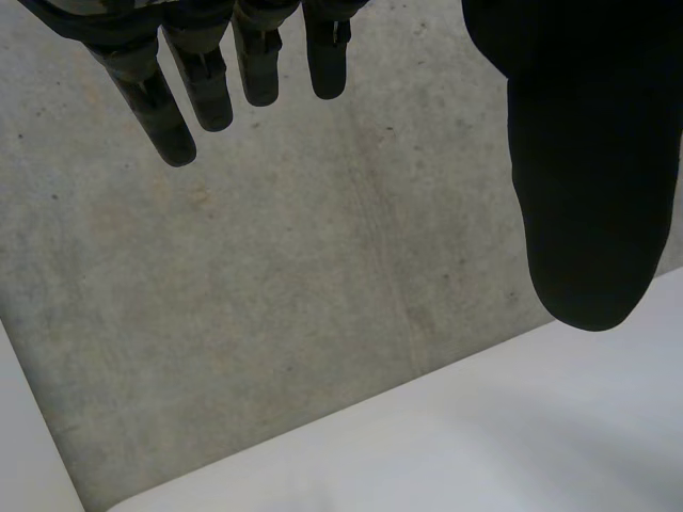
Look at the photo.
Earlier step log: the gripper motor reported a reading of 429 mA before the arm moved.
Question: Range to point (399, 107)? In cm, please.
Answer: 70.3 centimeters

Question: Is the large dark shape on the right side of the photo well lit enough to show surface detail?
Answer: No, it is so dark that almost no surface detail is visible.

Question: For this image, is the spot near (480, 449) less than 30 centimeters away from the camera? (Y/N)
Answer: N

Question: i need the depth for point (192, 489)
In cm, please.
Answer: 61.6 centimeters

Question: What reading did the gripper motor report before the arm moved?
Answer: 429 mA

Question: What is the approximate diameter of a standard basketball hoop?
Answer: A standard basketball hoop is approximately 46 centimetres (18 inches) in diameter.

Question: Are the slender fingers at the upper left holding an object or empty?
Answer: Empty

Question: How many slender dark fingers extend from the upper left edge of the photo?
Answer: Four

